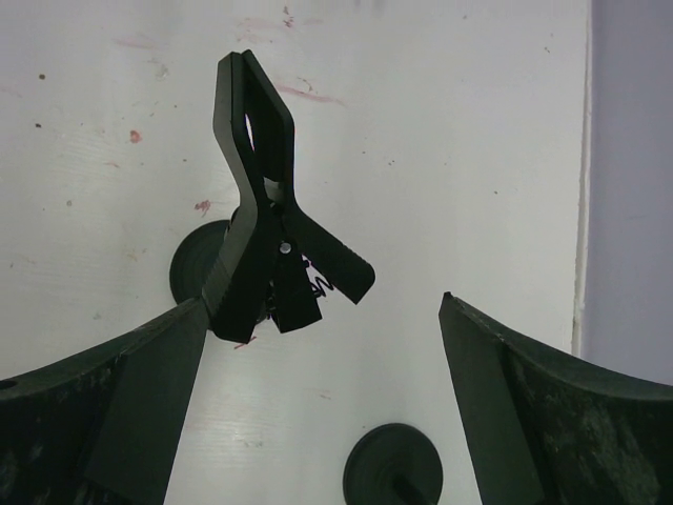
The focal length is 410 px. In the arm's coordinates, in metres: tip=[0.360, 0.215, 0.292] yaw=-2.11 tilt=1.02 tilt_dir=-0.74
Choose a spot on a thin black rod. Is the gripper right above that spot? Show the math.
Thin black rod: at (407, 491)
Spot straight below the gripper: (246, 307)
Offset right in the image ≈ 0.152 m
Offset up in the image ≈ -0.180 m
Image right, in the arm's axes = (cos(yaw), sin(yaw)) = (cos(-2.11), sin(-2.11)) = (-0.513, -0.858)
Image up, in the arm's axes = (-sin(yaw), cos(yaw)) = (0.858, -0.513)
Move = offset right × image right + offset up × image up = 0.152 × (-0.513, -0.858) + (-0.180) × (0.858, -0.513) = (-0.232, -0.038) m
New position = tip + move = (0.360, 0.215) + (-0.232, -0.038) = (0.128, 0.177) m
Distance to move = √((-0.232)² + (-0.038)²) = 0.235 m
Lined up (within 0.02 m)? 0.235 ≥ 0.02, so no
